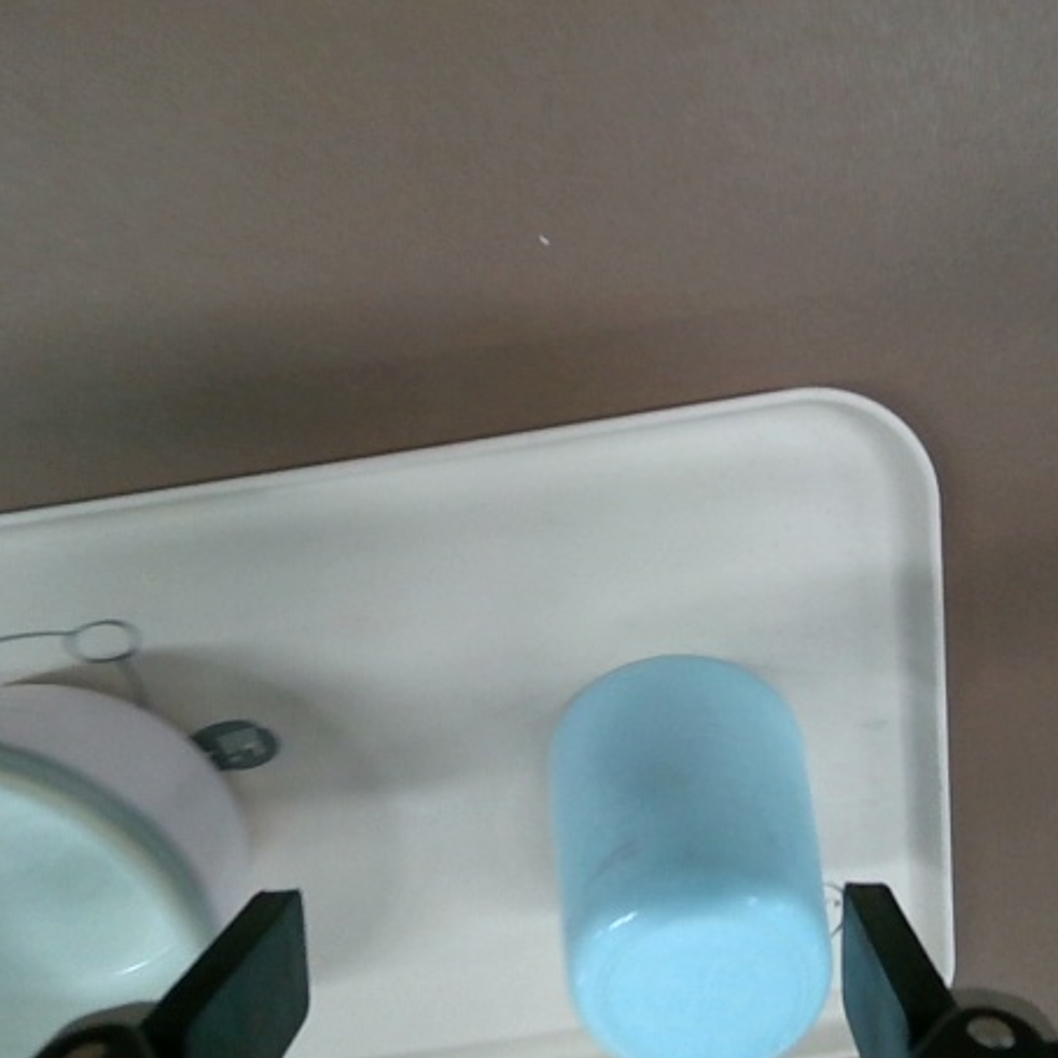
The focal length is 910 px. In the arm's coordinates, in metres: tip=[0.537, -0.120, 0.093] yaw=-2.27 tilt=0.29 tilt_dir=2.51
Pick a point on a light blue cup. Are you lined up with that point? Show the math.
Light blue cup: pixel (687, 853)
Going straight down, the gripper lands at: (589, 662)
Offset right in the image ~ 0.021 m
Offset up in the image ~ -0.008 m
Image right, in the arm's axes = (cos(yaw), sin(yaw)) = (cos(-2.27), sin(-2.27)) = (-0.644, -0.765)
Image up, in the arm's axes = (-sin(yaw), cos(yaw)) = (0.765, -0.644)
Move = offset right * image right + offset up * image up = 0.021 * (-0.644, -0.765) + (-0.008) * (0.765, -0.644) = (-0.020, -0.011) m
New position = tip + move = (0.537, -0.120) + (-0.020, -0.011) = (0.517, -0.131) m
Length of the move = sqrt((-0.020)**2 + (-0.011)**2) = 0.023 m
Lined up (within 0.02 m)? 0.023 >= 0.02, so no
